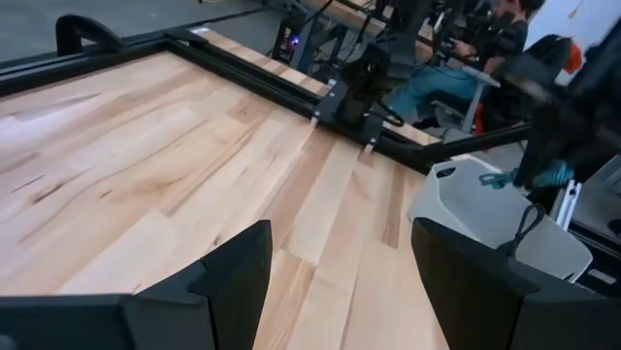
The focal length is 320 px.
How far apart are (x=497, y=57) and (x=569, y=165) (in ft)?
6.013

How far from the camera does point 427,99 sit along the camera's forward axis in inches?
88.56

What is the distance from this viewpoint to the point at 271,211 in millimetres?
370

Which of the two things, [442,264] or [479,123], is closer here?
[442,264]

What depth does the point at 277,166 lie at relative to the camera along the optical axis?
17.25 inches

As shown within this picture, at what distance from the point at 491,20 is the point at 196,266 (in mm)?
2234

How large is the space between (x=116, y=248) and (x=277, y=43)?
2.419m

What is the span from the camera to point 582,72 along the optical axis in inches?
11.36

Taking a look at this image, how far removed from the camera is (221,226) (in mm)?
329

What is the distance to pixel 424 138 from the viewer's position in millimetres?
697

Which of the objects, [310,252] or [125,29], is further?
[125,29]

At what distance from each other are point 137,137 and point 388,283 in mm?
345

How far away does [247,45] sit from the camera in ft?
9.726

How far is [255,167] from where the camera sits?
419 millimetres

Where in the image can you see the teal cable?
[553, 175]

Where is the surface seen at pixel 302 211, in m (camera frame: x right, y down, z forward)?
(-0.014, 0.041, 0.388)

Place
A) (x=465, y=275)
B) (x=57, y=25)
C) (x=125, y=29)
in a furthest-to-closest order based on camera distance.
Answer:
(x=125, y=29)
(x=57, y=25)
(x=465, y=275)

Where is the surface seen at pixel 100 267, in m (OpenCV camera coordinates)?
(-0.174, 0.073, 0.254)
